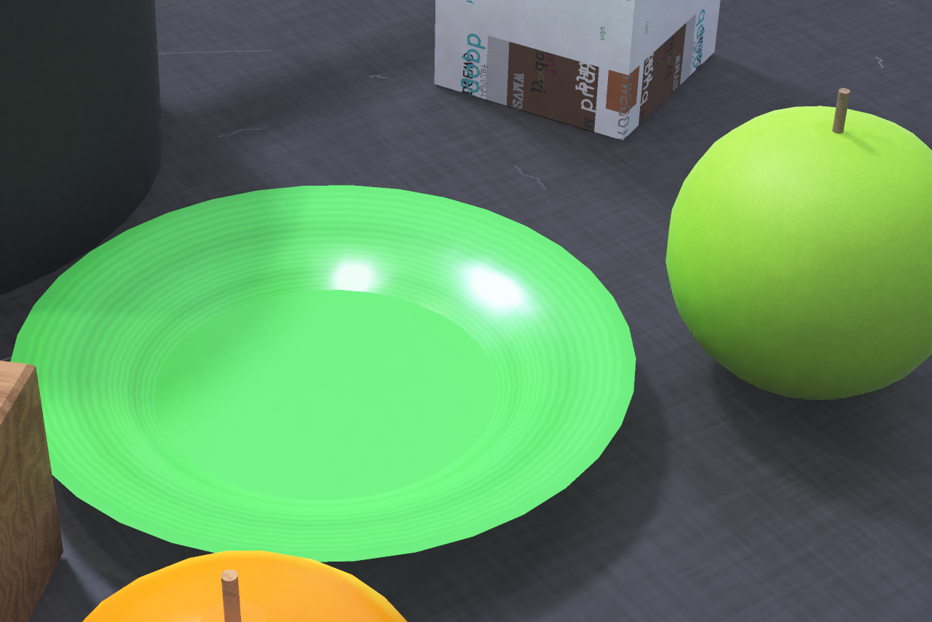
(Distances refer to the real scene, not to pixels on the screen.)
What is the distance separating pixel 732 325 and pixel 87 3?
6.91 inches

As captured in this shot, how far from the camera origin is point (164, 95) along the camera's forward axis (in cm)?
53.8

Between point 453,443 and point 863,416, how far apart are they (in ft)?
0.32

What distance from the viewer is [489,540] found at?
14.98 inches

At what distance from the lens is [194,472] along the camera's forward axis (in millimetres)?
388

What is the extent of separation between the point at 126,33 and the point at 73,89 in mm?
25

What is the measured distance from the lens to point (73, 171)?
1.479ft

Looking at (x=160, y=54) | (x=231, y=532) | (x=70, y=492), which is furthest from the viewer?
(x=160, y=54)

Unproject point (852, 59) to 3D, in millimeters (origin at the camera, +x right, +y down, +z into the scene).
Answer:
(124, -81, 568)

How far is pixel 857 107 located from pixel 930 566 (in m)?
0.20

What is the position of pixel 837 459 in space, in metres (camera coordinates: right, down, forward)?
(0.085, 0.034, 0.405)

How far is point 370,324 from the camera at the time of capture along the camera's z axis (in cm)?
43.7

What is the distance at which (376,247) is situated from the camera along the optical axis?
0.45 meters

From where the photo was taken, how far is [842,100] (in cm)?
39.1

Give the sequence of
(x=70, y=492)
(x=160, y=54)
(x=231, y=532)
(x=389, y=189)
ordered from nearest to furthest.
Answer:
(x=231, y=532)
(x=70, y=492)
(x=389, y=189)
(x=160, y=54)

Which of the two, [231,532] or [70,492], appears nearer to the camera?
[231,532]

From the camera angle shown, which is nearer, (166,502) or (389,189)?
(166,502)

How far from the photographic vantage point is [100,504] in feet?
1.19

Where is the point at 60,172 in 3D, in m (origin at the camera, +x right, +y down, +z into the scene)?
(-0.103, -0.035, 0.447)

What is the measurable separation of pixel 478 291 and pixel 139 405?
0.09m

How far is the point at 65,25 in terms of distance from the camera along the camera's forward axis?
16.87 inches

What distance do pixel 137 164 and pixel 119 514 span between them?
14.5 centimetres
